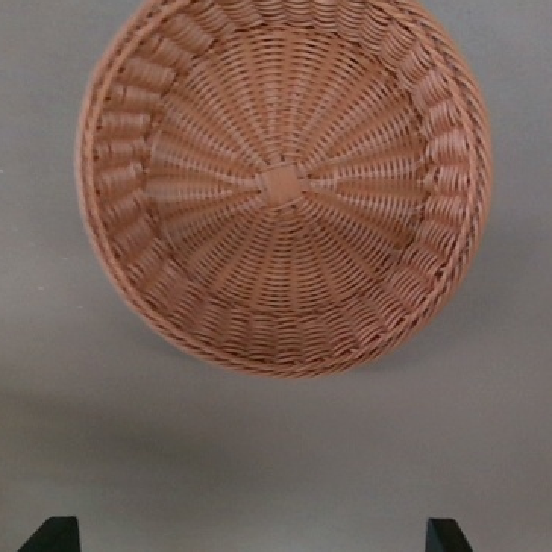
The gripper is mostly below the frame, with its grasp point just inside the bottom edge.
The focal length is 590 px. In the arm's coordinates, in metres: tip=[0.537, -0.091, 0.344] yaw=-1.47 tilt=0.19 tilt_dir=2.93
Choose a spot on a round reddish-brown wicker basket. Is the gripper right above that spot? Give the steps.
Round reddish-brown wicker basket: at (285, 163)
Spot straight below the gripper: (307, 263)
Error right in the picture ~ -0.015 m
Error up in the picture ~ 0.080 m
Picture right, in the arm's axes = (cos(yaw), sin(yaw)) = (cos(-1.47), sin(-1.47)) = (0.101, -0.995)
Picture up, in the arm's axes = (-sin(yaw), cos(yaw)) = (0.995, 0.101)
Move = error right * picture right + error up * picture up = -0.015 * (0.101, -0.995) + 0.080 * (0.995, 0.101) = (0.078, 0.023) m
Target = tip + move = (0.537, -0.091) + (0.078, 0.023) = (0.615, -0.068) m
Distance to move = sqrt(0.078**2 + 0.023**2) = 0.081 m
Lined up (within 0.02 m)? 0.081 >= 0.02, so no
